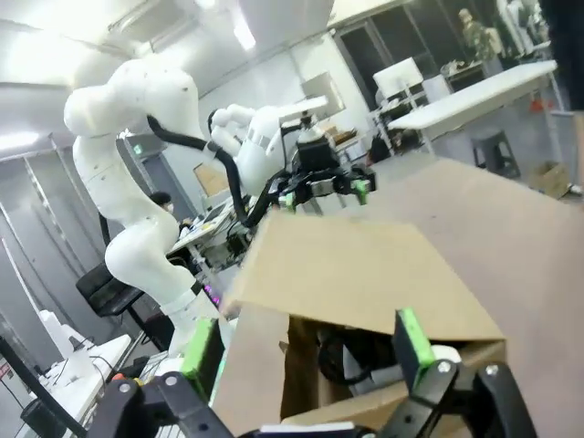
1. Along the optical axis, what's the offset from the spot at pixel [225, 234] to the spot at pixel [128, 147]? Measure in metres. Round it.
2.8
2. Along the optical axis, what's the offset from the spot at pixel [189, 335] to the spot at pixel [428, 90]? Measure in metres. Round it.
3.3
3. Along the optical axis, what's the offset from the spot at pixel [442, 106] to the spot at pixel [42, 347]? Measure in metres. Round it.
0.6
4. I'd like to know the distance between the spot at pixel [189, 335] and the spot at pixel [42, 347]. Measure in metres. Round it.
2.8
